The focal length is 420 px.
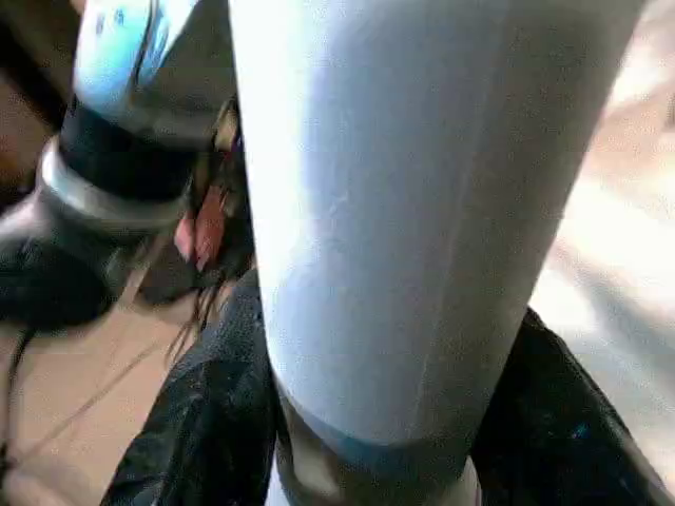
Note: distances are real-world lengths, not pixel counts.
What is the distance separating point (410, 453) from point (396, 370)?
19 mm

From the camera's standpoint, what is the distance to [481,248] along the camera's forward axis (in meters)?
0.048

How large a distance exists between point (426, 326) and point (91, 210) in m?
0.202

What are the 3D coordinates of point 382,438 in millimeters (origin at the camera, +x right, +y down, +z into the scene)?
(7, 28, 65)

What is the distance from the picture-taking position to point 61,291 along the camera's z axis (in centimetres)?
21.9

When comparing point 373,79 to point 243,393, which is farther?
point 243,393

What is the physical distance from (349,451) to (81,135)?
0.626 feet

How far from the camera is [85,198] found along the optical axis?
7.93 inches

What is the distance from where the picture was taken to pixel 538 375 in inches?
2.54

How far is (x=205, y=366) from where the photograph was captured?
6.3 cm

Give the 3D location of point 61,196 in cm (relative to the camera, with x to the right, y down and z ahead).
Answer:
(-13.3, -3.0, 19.9)

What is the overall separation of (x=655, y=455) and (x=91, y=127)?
262 mm

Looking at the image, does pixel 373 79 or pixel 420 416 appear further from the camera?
pixel 420 416

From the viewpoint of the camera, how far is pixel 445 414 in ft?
0.209

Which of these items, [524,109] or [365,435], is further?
[365,435]

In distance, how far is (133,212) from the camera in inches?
8.34

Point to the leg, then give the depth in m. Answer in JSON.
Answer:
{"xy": [410, 190], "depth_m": 0.045}

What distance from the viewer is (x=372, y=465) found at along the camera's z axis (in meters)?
0.068
